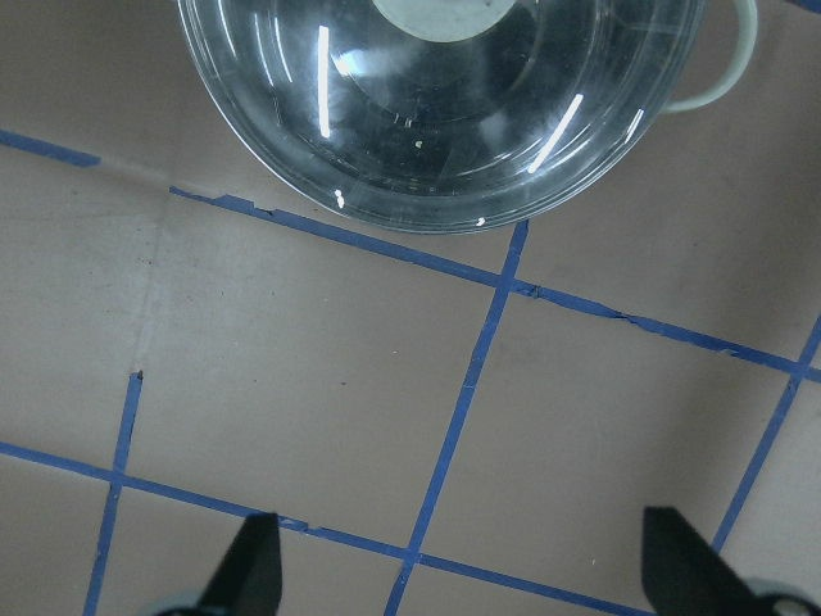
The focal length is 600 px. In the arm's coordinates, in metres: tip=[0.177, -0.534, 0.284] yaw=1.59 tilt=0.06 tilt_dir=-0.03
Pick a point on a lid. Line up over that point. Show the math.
Lid: at (426, 116)
Spot straight below the gripper: (430, 320)
Error right in the picture ≈ -0.001 m
Error up in the picture ≈ 0.141 m
Picture right, in the arm's axes = (cos(yaw), sin(yaw)) = (cos(1.59), sin(1.59)) = (-0.019, 1.000)
Picture up, in the arm's axes = (-sin(yaw), cos(yaw)) = (-1.000, -0.019)
Move = error right × picture right + error up × picture up = -0.001 × (-0.019, 1.000) + 0.141 × (-1.000, -0.019) = (-0.141, -0.004) m
New position = tip + move = (0.177, -0.534) + (-0.141, -0.004) = (0.036, -0.538) m
Distance to move = √((-0.141)² + (-0.004)²) = 0.141 m
Already lined up (within 0.02 m)? 0.141 ≥ 0.02, so no
